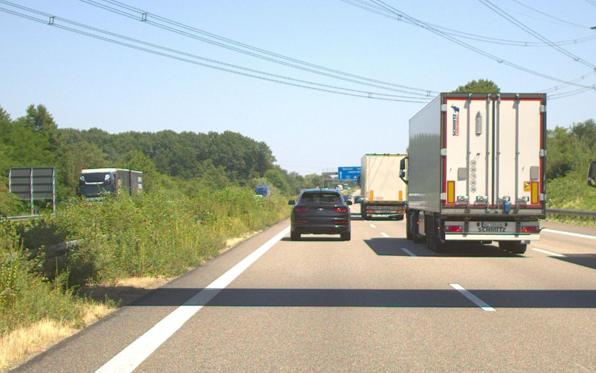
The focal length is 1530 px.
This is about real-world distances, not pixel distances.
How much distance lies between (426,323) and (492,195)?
18313 mm

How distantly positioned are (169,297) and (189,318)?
3.93 metres

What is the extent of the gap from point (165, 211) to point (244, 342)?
19394 mm

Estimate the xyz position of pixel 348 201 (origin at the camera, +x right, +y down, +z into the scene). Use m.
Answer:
(1.60, 0.47, 48.63)

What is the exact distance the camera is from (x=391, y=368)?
13500 mm

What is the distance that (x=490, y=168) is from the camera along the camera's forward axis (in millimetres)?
36373

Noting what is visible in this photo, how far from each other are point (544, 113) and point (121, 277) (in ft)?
47.3

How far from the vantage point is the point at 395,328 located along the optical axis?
17.5m

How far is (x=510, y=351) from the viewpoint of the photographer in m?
15.0

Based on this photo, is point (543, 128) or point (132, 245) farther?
point (543, 128)

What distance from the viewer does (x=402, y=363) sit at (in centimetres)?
1394

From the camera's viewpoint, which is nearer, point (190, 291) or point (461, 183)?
point (190, 291)

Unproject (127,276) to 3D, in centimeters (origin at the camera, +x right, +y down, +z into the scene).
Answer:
(-280, 146, 2517)

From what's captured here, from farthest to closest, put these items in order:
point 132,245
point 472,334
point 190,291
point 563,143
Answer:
point 563,143
point 132,245
point 190,291
point 472,334

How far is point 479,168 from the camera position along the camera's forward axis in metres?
36.4

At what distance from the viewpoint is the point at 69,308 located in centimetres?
1821

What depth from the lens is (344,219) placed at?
48.6 m

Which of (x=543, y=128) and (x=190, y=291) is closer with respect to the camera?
(x=190, y=291)

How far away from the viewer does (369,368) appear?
1347 cm

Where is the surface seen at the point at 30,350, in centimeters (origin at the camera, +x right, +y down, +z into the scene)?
(-254, 155, 1460)

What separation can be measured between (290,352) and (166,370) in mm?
2001

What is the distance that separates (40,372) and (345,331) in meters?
4.79

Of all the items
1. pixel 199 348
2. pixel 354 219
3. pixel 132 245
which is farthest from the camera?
pixel 354 219
